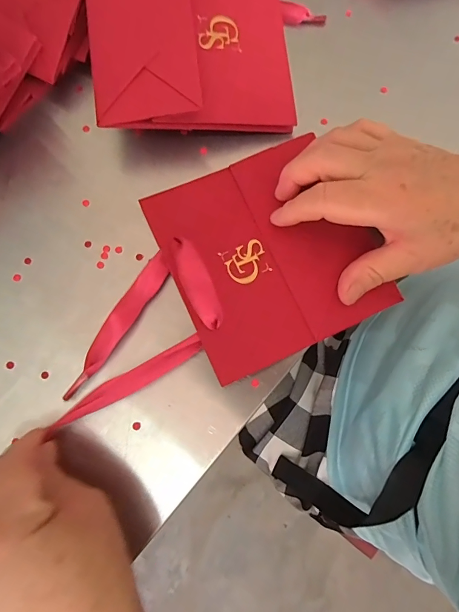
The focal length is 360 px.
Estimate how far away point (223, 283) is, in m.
0.234
